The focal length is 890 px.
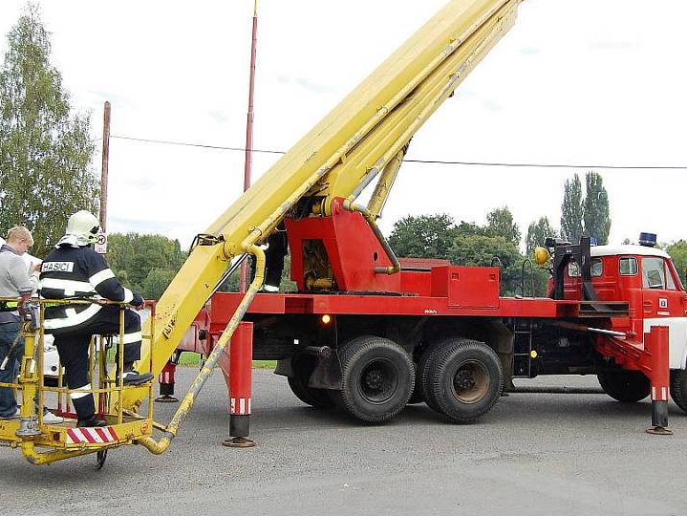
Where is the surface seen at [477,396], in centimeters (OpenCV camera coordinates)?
(170, 176, 1132)

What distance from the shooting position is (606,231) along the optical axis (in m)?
64.8

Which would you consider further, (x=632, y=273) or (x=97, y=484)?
(x=632, y=273)

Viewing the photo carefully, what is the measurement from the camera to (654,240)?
41.7 feet

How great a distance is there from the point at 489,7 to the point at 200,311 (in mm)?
6446

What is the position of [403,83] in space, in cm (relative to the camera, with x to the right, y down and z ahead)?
(80, -231, 1175)

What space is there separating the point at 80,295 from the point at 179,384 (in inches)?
318

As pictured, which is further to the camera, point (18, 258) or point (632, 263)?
point (632, 263)

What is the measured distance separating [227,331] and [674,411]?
24.3 feet

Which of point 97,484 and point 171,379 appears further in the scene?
point 171,379

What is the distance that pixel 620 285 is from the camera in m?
12.3

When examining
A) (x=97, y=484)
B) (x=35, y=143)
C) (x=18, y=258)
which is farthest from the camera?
(x=35, y=143)

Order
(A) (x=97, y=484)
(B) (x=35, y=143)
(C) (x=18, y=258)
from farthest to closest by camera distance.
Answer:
(B) (x=35, y=143) > (C) (x=18, y=258) > (A) (x=97, y=484)

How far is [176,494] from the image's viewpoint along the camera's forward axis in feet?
23.0

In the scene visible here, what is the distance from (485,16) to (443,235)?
3316cm

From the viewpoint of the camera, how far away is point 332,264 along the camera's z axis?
1091cm

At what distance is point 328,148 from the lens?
1091 cm

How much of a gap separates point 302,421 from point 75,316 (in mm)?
4498

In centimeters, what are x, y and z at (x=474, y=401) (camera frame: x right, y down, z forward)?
(165, 182, 1123)

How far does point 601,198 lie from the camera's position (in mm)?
65700

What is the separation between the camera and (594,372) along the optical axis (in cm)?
1284

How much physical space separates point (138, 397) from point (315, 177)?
360 centimetres

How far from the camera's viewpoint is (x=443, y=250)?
45.4 m
